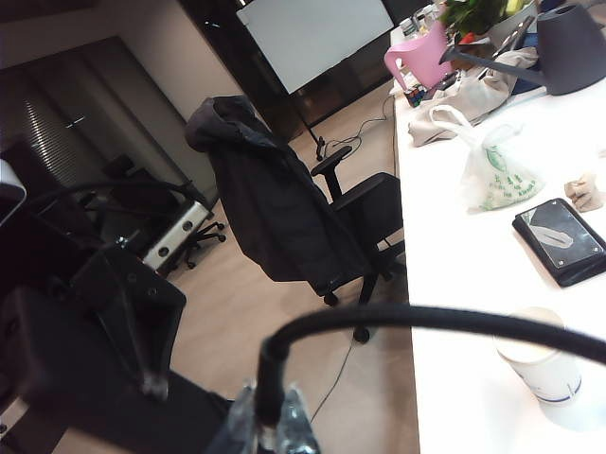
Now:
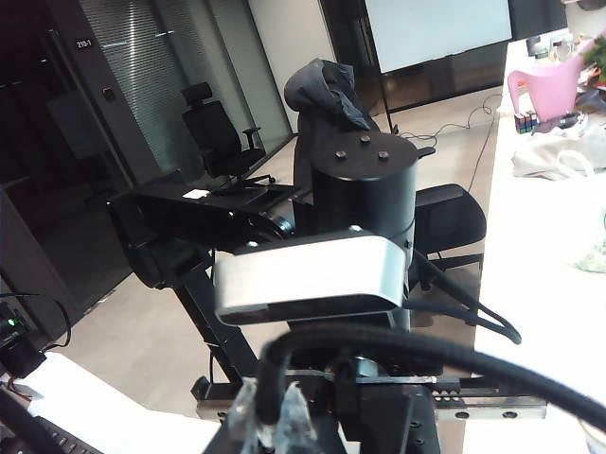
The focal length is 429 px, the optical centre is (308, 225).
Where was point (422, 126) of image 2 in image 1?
[344, 130]
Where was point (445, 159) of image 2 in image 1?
[373, 153]
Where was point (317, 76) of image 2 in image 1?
[210, 113]
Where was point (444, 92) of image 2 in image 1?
[354, 93]
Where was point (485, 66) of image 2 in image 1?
[381, 59]
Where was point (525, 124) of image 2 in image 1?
[416, 97]
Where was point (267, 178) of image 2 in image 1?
[215, 225]
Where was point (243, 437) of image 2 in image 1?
on the gripper
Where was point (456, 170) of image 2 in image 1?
[385, 160]
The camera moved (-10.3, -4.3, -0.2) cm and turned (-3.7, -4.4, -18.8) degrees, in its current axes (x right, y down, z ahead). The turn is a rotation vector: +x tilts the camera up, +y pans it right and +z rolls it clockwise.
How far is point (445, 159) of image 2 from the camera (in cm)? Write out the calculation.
In image 1: (373, 153)
Lens distortion: small
Corrected for the turn = (373, 153) rotated by (3.7, 4.4, 18.8) degrees = (433, 154)
Parallax in x = 433 - 445 = -12 px
Pixels from centre = 433 - 308 = 125 px
Depth = (focal length · move right - pixels from centre · move ahead) / parallax = (429 · (-10.3) - 125 · (-0.2)) / (-12) = (-4418.7 - (-25)) / (-12) = -4393.7 / (-12) = 366.1 cm
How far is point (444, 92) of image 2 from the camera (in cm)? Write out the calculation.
In image 1: (354, 93)
Lens distortion: small
Corrected for the turn = (354, 93) rotated by (3.7, 4.4, 18.8) degrees = (435, 89)
Parallax in x = 435 - 444 = -9 px, too small to triangulate
Estimated depth ≈ 487.0 cm
